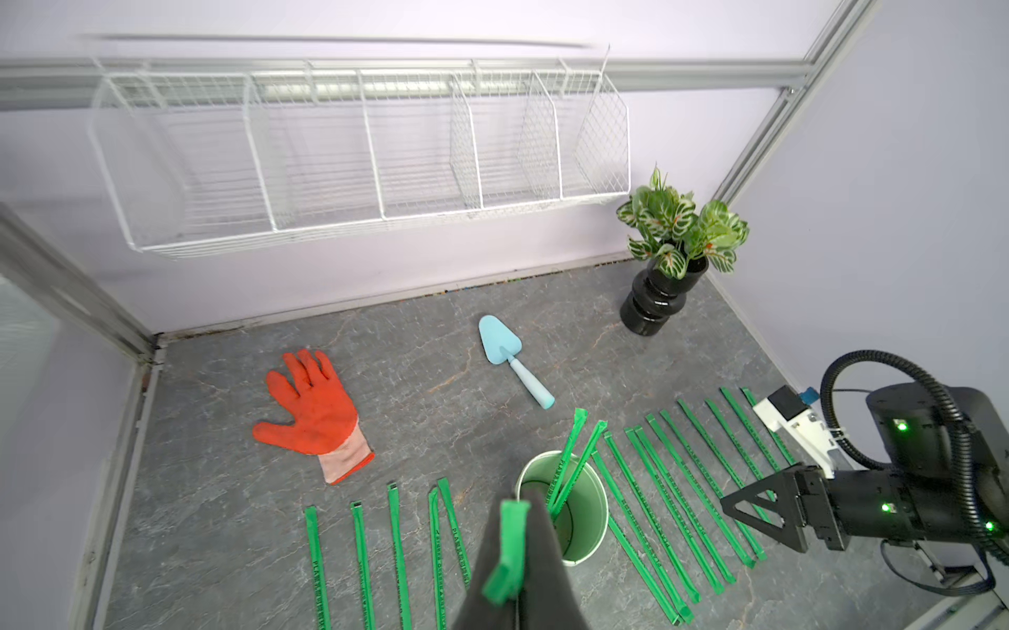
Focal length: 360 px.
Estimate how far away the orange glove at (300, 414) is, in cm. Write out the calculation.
Actual size ≈ 20.1 cm
Edges: (277, 371), (337, 482)
Size in pixels = √((337 - 277)² + (482 - 371)²) = 126 px
Depth = focal length × actual size / size in pixels = 360 × 20.1 / 126 = 57.4 cm
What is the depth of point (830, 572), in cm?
53.3
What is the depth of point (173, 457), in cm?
50.5
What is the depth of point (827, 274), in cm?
65.5
